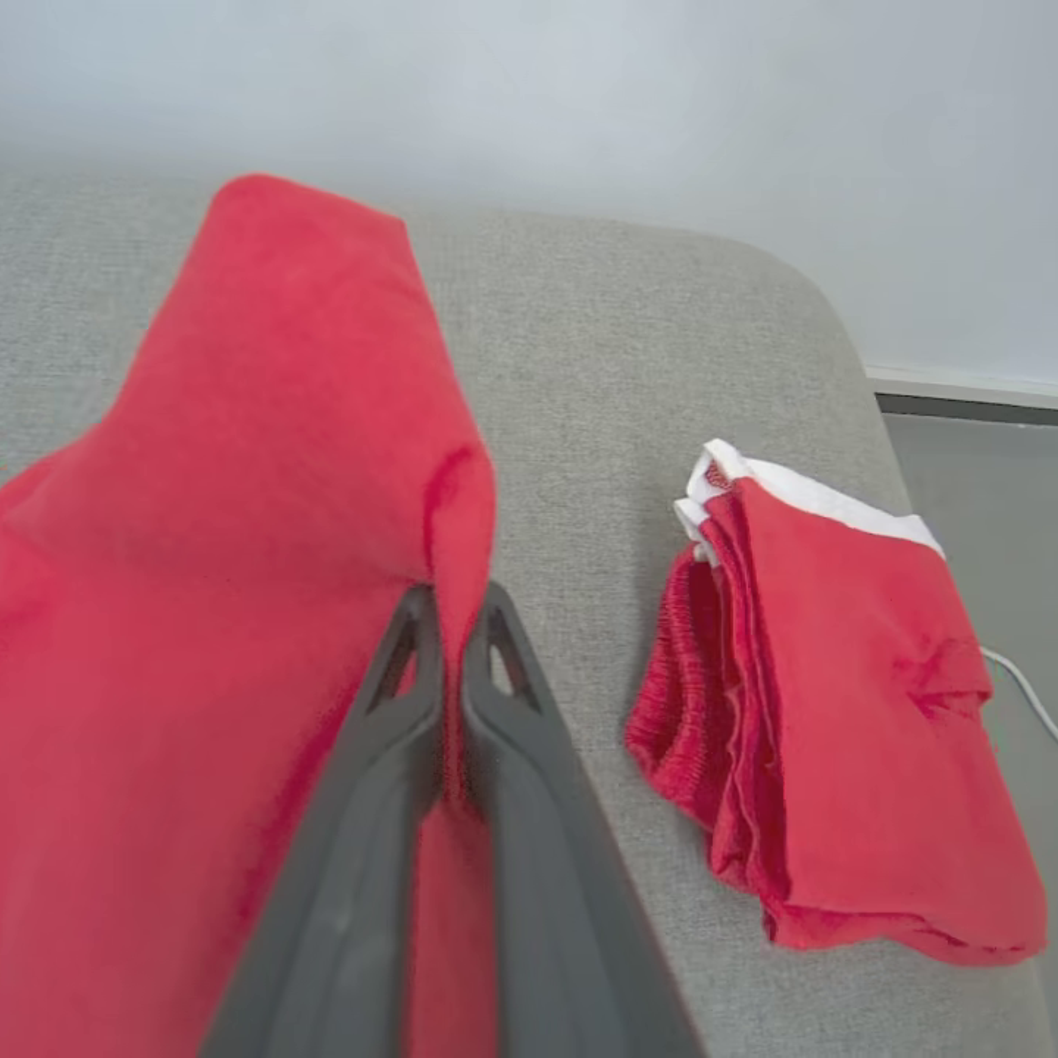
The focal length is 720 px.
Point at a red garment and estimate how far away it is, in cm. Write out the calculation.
Pixel: (807, 736)
Endpoints: (744, 458), (866, 938)
Size in the image = √((866 - 744)² + (938 - 458)²) = 495 px
Physical size ≈ 16.2 cm
Depth = focal length · physical size / size in the image = 720 · 16.2 / 495 = 23.6 cm
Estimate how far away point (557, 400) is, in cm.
31.6
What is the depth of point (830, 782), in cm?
21.7
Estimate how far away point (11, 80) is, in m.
0.422
